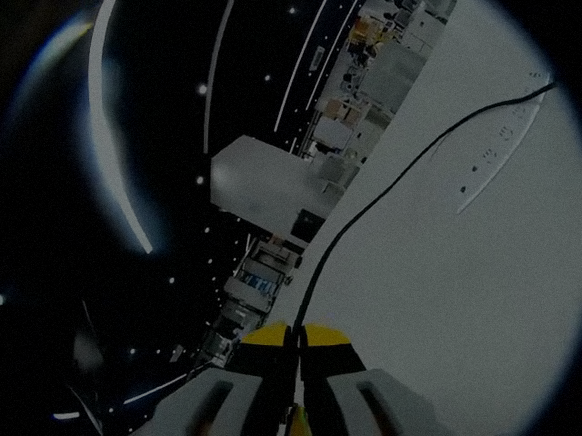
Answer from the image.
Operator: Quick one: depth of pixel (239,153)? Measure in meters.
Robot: 2.91 metres
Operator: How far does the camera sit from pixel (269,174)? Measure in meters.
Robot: 2.80 metres
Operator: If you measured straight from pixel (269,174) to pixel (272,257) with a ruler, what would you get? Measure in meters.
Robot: 2.79 metres
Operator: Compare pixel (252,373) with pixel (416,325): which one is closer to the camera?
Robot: Pixel (252,373)
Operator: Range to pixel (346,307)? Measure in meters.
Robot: 0.36 metres
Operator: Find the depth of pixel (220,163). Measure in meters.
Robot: 2.70 metres
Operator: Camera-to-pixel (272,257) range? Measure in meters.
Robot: 5.10 metres
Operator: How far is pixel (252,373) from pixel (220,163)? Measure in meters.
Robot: 3.07 metres
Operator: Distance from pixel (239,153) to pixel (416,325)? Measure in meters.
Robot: 3.24 metres
